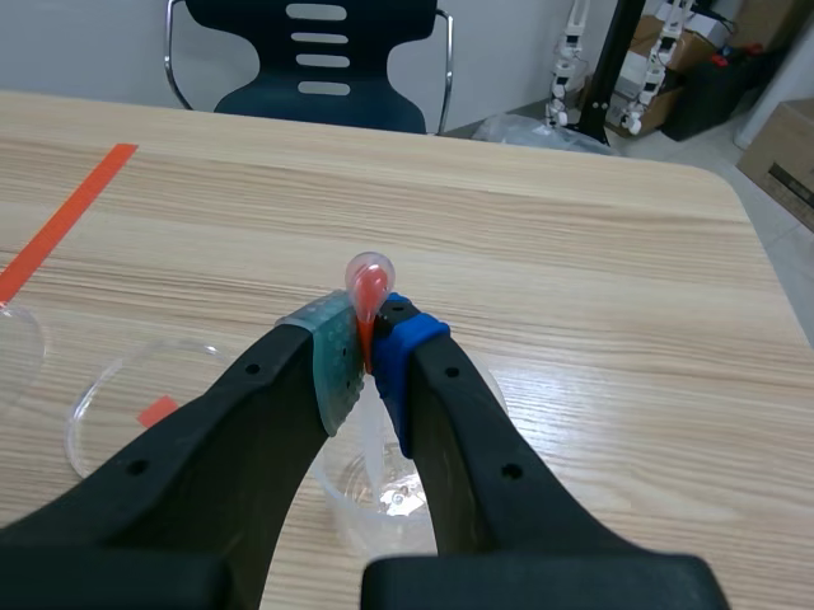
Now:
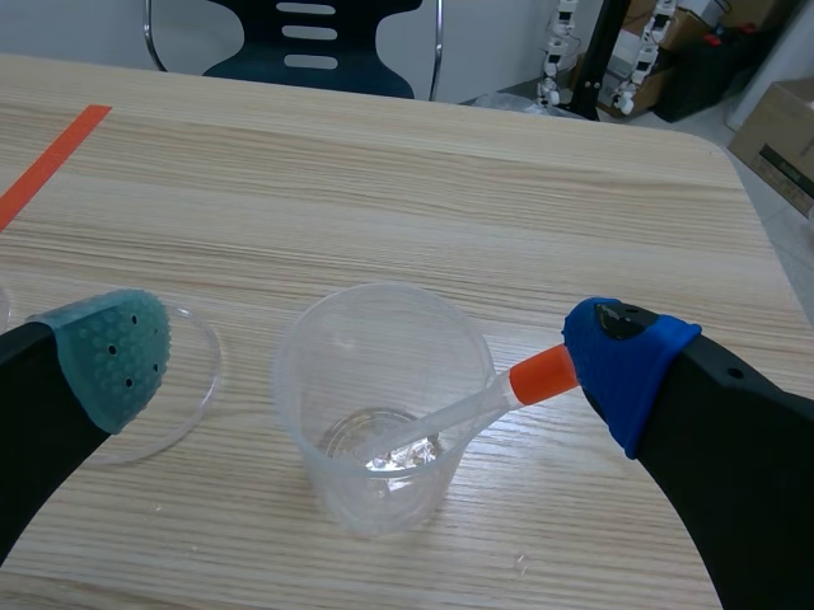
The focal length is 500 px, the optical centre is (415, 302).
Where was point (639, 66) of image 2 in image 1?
[646, 87]
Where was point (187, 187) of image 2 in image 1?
[210, 224]
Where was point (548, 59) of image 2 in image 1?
[556, 80]
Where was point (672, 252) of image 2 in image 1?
[679, 286]
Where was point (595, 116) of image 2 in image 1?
[604, 136]
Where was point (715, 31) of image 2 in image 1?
[721, 51]
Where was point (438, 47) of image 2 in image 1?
[448, 75]
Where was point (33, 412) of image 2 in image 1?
on the gripper
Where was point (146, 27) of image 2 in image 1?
[167, 58]
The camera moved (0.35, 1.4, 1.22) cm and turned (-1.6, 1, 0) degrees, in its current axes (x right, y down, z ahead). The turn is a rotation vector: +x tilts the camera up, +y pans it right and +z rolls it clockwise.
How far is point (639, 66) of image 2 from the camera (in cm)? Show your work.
Match in image 1: (646, 87)
Lens distortion: small
Without the rotation = (646, 87) rotated by (1.6, -1, 0) degrees = (638, 72)
Disparity in y = 72 − 66 = 6 px, too small to triangulate
Depth by eye ≈ 155.1 cm
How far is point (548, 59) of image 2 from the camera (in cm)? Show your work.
Match in image 1: (556, 80)
Lens distortion: small
Without the rotation = (556, 80) rotated by (1.6, -1, 0) degrees = (548, 64)
Disparity in y = 64 − 59 = 5 px, too small to triangulate
Depth by eye ≈ 151.5 cm
